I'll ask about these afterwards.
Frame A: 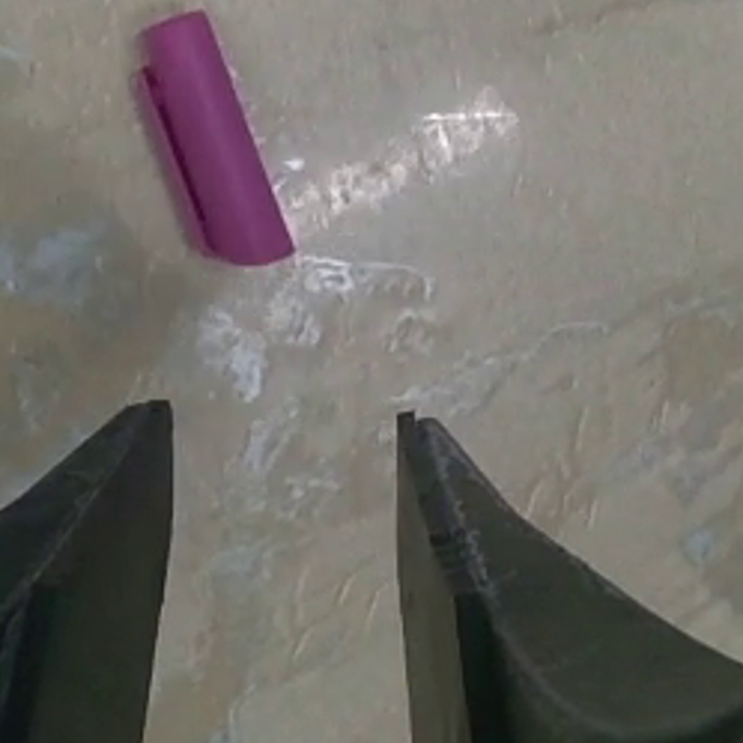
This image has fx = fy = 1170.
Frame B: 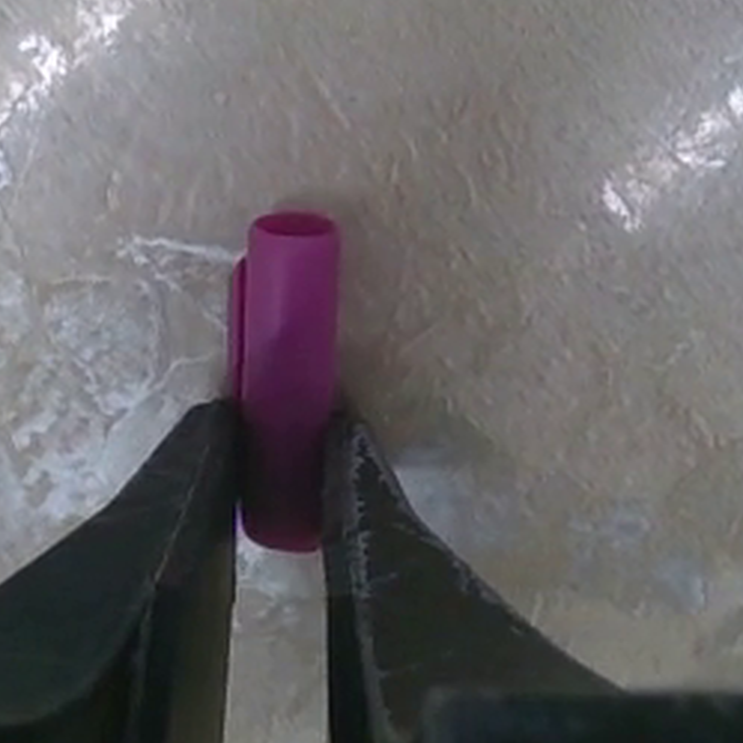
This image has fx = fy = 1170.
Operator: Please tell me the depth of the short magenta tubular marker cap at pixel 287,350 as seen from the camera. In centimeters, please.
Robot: 13.8 cm.
